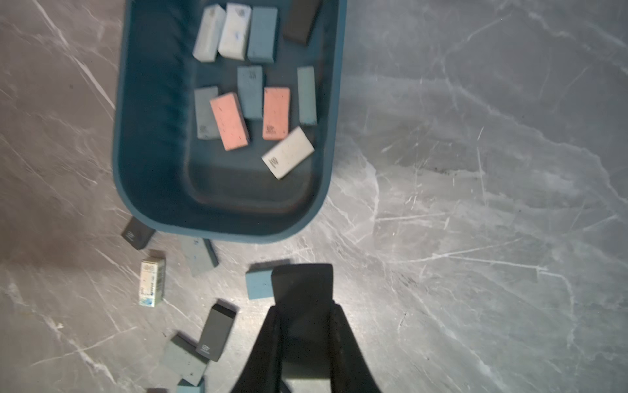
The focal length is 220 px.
Find which of the spot at pixel [230, 249] and the spot at pixel [326, 293] lies farther from the camera.
(A) the spot at pixel [326, 293]
(B) the spot at pixel [230, 249]
Answer: (B)
What depth does the camera see the spot at pixel [340, 150] at?
(A) 46.2 centimetres
(B) 98.7 centimetres
(C) 21.6 centimetres
Answer: (C)
dist the spot at pixel [192, 62] to the spot at pixel [230, 249]?
(A) 36.5 centimetres
(B) 9.0 centimetres
(C) 18.1 centimetres
(D) 73.4 centimetres
Answer: (C)
